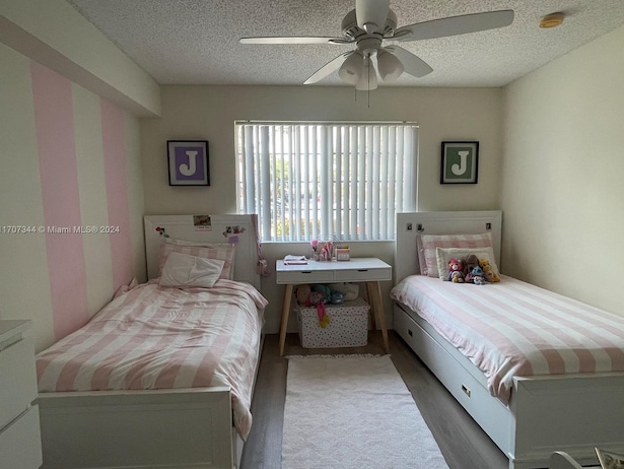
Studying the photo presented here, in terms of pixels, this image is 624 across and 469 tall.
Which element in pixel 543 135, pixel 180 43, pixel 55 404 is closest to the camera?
pixel 55 404

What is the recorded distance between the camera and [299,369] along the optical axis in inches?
104

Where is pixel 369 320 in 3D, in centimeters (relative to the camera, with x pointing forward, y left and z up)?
(339, -57, -85)

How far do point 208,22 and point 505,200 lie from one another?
9.66ft

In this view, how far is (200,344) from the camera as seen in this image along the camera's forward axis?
1.73 meters

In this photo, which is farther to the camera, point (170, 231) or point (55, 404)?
point (170, 231)

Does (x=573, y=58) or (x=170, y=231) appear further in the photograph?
(x=170, y=231)

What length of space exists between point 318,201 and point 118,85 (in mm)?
1829

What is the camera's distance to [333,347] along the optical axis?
3.03 meters

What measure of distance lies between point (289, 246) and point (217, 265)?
28.1 inches

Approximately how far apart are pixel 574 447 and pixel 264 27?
2.70 metres

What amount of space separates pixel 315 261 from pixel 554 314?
1821 millimetres

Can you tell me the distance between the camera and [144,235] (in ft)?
10.2

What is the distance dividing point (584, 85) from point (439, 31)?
1.53 metres

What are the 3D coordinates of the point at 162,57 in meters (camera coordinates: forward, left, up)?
(2.42, 1.07, 1.27)

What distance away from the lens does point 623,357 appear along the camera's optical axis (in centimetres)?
158

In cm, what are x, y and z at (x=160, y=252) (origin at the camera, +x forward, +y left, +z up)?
(308, 136, -16)

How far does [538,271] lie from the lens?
2.88 meters

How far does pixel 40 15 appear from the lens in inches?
59.1

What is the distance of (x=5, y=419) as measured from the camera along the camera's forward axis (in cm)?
102

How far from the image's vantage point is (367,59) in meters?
1.68

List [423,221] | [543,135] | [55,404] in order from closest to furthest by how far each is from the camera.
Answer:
[55,404] < [543,135] < [423,221]

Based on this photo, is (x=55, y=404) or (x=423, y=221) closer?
(x=55, y=404)
